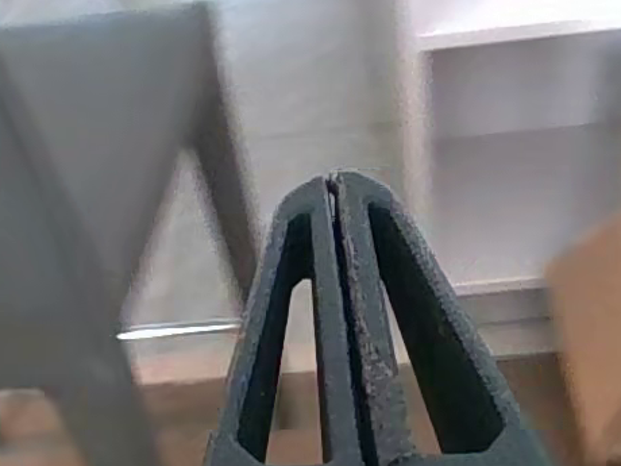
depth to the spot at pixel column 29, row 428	114.1 centimeters.
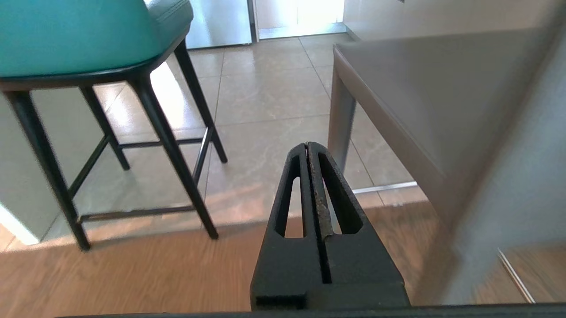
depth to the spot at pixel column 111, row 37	48.5 centimeters.
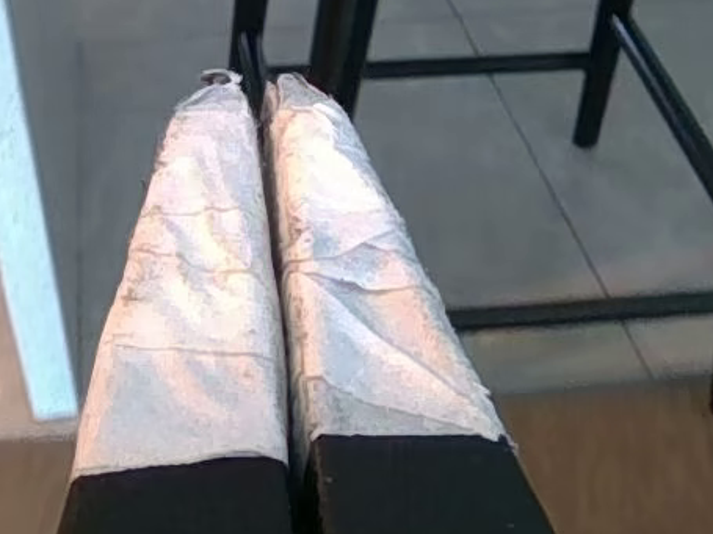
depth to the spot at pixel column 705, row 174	91.8 centimeters.
